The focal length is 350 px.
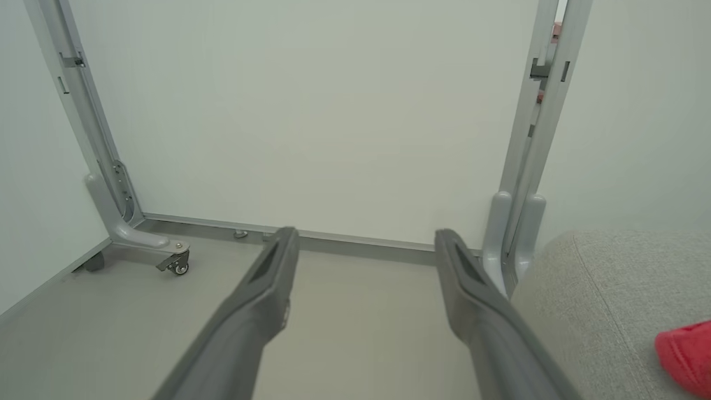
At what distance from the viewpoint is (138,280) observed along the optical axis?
0.84 m

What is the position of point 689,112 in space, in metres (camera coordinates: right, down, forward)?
(0.588, -0.155, 0.586)

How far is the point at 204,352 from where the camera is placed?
0.217ft

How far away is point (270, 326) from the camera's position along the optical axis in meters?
0.08

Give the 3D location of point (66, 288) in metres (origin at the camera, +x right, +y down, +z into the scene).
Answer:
(-0.719, 0.220, 0.819)

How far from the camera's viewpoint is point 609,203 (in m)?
0.69

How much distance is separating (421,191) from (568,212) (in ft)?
1.01

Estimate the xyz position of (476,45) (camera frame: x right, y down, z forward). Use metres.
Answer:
(0.217, -0.278, 0.618)

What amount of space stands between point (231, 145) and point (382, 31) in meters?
0.43

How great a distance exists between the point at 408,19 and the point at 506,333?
65.6cm

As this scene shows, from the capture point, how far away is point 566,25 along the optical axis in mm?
577

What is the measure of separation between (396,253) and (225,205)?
18.44 inches

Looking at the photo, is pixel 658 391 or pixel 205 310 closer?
pixel 658 391

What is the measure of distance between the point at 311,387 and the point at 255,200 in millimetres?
467

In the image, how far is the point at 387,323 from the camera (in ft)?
2.33

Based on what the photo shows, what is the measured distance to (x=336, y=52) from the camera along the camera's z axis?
671mm

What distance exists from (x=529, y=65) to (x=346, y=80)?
339 millimetres

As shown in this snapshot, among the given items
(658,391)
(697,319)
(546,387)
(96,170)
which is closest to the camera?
(546,387)

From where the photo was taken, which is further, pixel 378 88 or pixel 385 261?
pixel 385 261

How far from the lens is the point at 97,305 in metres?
0.77

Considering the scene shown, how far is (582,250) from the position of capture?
1.307ft

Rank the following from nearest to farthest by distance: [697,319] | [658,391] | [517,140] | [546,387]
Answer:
[546,387] → [658,391] → [697,319] → [517,140]

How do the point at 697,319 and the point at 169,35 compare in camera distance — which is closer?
the point at 697,319
